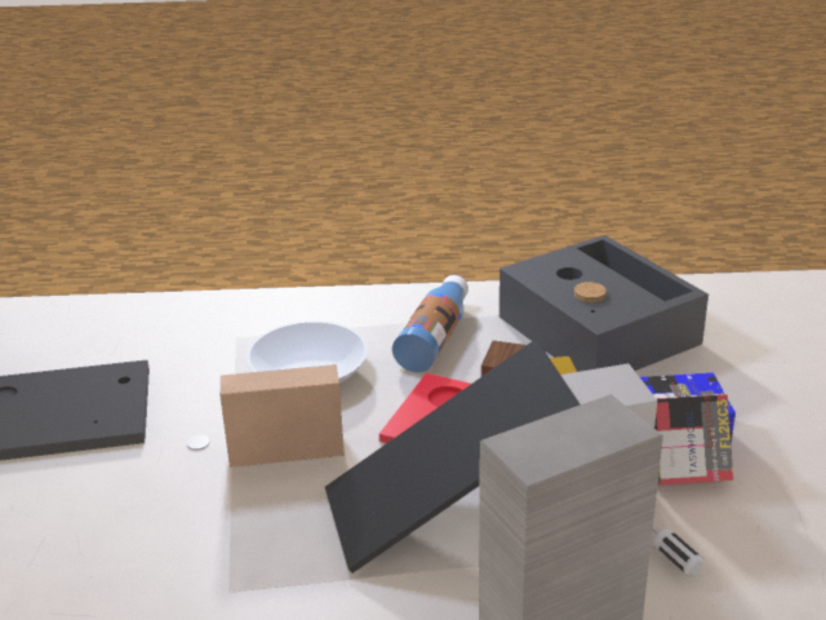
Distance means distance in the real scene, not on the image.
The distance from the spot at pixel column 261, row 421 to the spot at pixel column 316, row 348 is 194 mm.
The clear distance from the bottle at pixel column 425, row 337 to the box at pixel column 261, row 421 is 123 mm.
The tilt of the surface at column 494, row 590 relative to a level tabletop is 90 deg.
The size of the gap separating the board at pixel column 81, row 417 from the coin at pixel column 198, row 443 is 40 mm.
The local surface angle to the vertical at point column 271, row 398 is 0 deg.
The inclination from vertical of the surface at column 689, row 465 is 33 deg.
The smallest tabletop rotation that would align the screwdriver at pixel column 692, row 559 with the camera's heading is 28 deg.
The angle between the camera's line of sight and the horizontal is 30 deg.
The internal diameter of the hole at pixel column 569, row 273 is 29 mm.
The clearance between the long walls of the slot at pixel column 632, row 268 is 39 mm.
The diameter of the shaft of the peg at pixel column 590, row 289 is 32 mm.
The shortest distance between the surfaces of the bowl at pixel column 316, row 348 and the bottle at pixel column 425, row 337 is 25 mm.
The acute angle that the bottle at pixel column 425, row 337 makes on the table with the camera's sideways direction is 70 deg.
